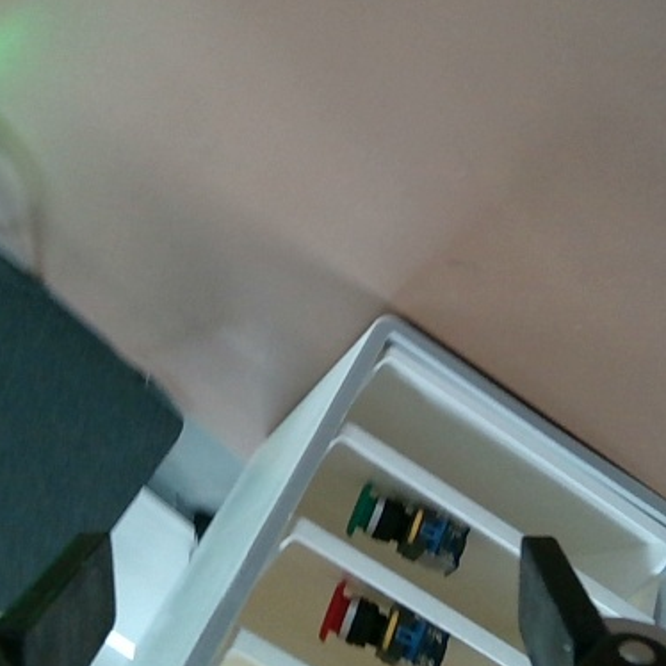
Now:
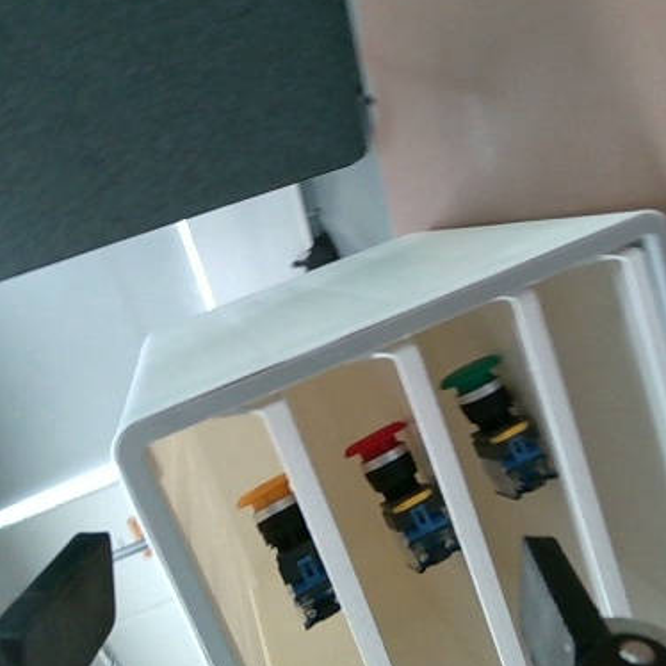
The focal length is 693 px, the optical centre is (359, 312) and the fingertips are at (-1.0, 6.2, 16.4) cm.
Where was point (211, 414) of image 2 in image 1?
out of view
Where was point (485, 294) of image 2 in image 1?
[321, 447]
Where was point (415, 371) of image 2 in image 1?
[319, 536]
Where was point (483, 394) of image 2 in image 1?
[378, 516]
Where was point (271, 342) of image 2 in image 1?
[202, 602]
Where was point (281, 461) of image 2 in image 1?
out of view
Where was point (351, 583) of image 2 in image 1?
out of view
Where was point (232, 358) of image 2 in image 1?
[181, 638]
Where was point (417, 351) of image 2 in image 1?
[308, 521]
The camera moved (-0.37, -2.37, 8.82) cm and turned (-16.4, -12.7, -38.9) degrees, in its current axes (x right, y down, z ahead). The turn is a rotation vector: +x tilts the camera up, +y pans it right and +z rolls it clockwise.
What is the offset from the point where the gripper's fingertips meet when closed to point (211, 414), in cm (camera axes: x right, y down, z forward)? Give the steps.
Same point in image 1: out of view, so can't triangulate
Estimated depth ≈ 29.6 cm
Right of the camera = (x - centre x) × depth / focal length = (211 - 359) × 29.6 / 693 = -6.3 cm
Down from the camera = (y - centre y) × depth / focal length = (414 - 312) × 29.6 / 693 = 4.4 cm
Offset = (right, down, depth) - fingertips = (-6.3, 4.4, 29.6) - (-1.0, 6.2, 16.4) = (-5.3, -1.8, 13.2) cm
Would the fingertips close on that exact spot? no
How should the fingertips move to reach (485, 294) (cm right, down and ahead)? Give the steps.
Same point in image 1: (321, 447)
Lens distortion: small
Without the rotation = (321, 447) rotated by (16.4, 12.7, 38.9) degrees = (454, 258)
Parallax in y = 258 - 294 = -36 px
Pixels from centre = 258 - 312 = -54 px
Depth = (focal length × move down - pixels from centre × move ahead) / parallax = (693 × (-2.37) - (-54) × 8.82) / (-36) = (-1642.41 - (-476.28)) / (-36) = -1166.13 / (-36) = 32.4 cm
Right of the camera = (x - centre x) × depth / focal length = (485 - 359) × 32.4 / 693 = 5.9 cm
Down from the camera = (y - centre y) × depth / focal length = (294 - 312) × 32.4 / 693 = -0.8 cm
Offset = (right, down, depth) - fingertips = (5.9, -0.8, 32.4) - (-1.0, 6.2, 16.4) = (6.9, -7.0, 16.0) cm
Would the fingertips close on that exact spot? no
